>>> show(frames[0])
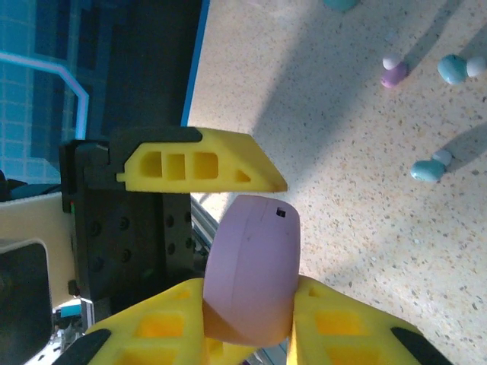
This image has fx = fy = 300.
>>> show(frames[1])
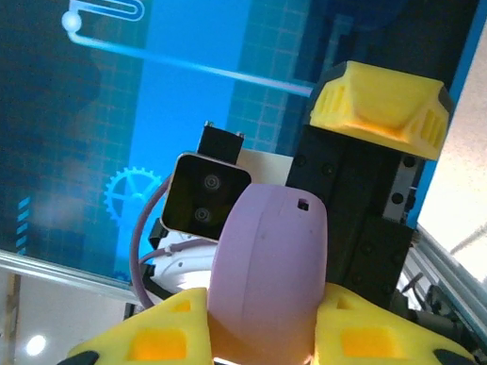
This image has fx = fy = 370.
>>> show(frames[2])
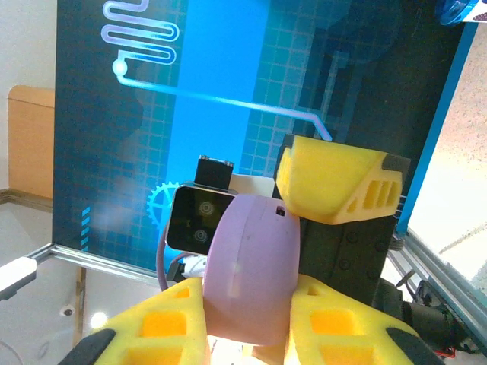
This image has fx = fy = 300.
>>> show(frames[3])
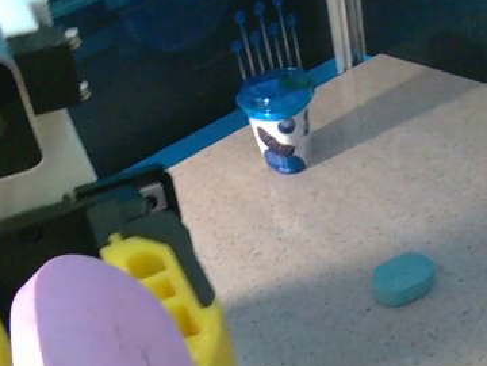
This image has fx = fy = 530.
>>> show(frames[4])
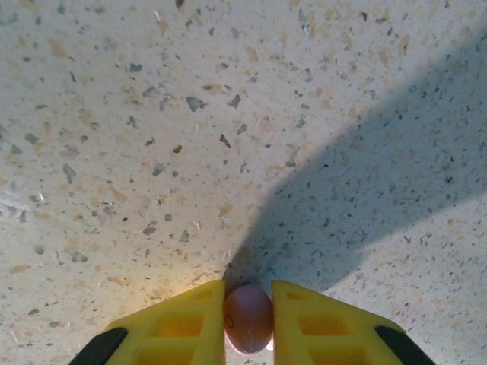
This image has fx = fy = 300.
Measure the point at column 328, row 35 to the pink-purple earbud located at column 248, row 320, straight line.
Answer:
3.1 inches or so.
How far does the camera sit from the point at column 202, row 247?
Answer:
The camera is 3.4 inches from the point at column 202, row 247.
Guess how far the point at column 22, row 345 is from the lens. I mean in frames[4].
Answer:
3.1 inches from the camera.
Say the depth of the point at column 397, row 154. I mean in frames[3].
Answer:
It's 26.3 inches away.
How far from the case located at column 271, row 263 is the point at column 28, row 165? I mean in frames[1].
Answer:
About 35.1 inches, straight-line.
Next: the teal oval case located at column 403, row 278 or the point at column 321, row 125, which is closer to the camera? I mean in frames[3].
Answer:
The closer one is the teal oval case located at column 403, row 278.
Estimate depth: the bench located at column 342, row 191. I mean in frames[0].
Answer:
About 11.3 inches from the camera.
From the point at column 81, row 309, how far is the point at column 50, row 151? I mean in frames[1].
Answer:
Best guess: 97.5 inches.
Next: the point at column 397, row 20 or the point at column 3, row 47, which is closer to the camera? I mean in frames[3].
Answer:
That's the point at column 3, row 47.
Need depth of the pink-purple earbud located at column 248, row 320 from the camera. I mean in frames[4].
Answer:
Looks like 3.3 inches.
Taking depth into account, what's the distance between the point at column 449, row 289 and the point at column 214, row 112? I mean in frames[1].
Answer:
Roughly 20.5 inches.
